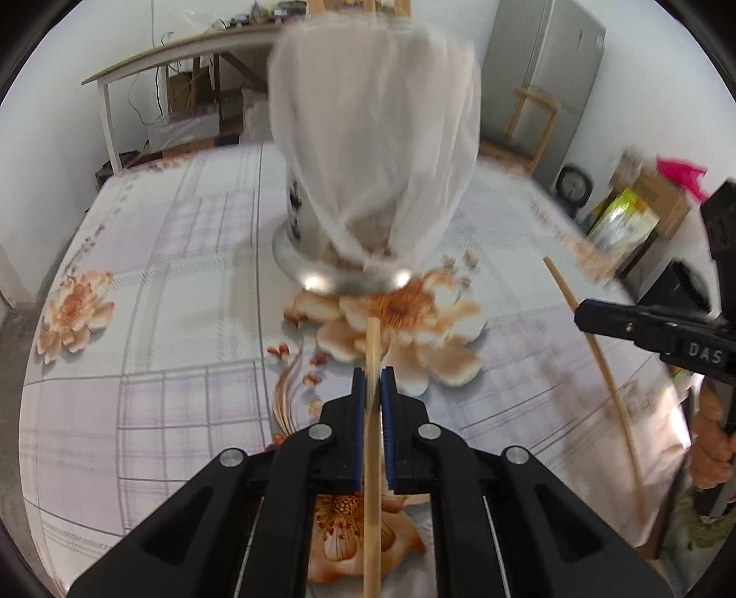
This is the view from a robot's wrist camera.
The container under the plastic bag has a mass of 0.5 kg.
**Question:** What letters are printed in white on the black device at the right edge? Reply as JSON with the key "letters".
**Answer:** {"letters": "DAS"}

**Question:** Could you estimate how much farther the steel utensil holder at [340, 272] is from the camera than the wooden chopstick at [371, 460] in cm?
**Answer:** 7.4 centimeters

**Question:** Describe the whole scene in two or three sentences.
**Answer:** A black gripper holds a thin wooden stick over a table with a patterned cover, and a second black device held by a hand is at the right beside another stick. A shiny container with a translucent whitish plastic bag over it stands towards the back of the table. Behind it are another table, a tall grey cabinet-like object and some clutter against pale walls.

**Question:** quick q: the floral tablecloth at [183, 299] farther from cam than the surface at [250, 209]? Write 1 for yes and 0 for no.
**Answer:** 0

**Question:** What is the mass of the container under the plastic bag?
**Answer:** The container has a mass of 0.5 kg.

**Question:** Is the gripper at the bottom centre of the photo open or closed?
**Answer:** It is closed around a thin wooden stick.

